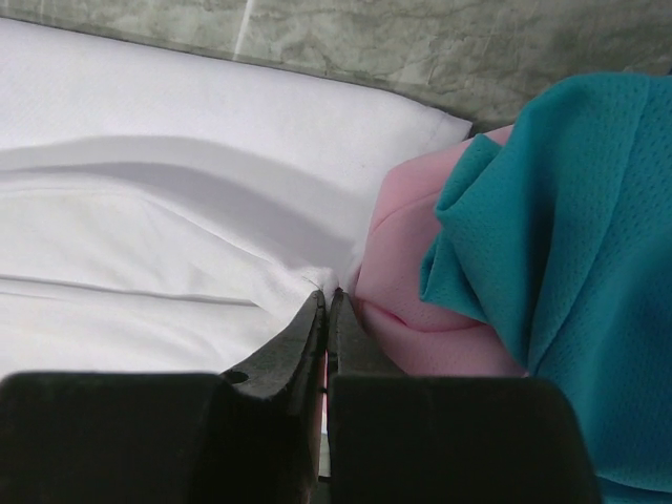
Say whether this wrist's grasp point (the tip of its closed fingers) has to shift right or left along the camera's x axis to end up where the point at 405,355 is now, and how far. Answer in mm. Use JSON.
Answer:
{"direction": "right", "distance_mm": 24}

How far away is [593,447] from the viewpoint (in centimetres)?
9.4

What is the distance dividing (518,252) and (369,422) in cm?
6.5

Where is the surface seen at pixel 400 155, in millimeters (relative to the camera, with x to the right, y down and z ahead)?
(25, -42, 184)

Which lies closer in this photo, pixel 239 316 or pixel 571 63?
pixel 571 63

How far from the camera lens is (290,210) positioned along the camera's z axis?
203mm

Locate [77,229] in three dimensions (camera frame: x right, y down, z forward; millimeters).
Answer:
(-144, -11, 220)

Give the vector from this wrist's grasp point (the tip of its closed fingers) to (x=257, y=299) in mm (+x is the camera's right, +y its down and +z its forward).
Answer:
(-40, 7, 65)

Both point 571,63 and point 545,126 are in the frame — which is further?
point 571,63

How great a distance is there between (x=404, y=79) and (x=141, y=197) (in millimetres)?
137

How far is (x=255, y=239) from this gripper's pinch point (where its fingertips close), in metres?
0.066

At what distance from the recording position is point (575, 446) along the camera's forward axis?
0.031 meters

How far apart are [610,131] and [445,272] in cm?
4.2

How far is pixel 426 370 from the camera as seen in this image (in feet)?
0.389

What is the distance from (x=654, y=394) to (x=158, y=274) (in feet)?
0.733

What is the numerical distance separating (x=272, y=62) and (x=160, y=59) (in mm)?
49

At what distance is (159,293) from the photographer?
0.238 meters

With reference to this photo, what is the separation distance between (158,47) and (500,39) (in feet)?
0.458

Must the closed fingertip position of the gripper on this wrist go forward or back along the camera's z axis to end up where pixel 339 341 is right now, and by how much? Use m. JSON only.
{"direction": "back", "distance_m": 0.054}

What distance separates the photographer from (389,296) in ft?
0.422

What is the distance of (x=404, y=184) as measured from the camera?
12.9 centimetres

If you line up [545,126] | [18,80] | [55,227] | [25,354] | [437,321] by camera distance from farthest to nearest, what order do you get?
[25,354]
[55,227]
[18,80]
[437,321]
[545,126]

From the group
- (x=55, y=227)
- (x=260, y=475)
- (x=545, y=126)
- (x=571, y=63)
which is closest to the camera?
(x=260, y=475)

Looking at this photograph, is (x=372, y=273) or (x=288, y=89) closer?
(x=372, y=273)

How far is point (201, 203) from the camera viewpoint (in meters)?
0.201

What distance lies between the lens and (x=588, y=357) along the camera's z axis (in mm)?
88

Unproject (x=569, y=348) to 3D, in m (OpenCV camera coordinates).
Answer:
(0.049, 0.021, 0.089)
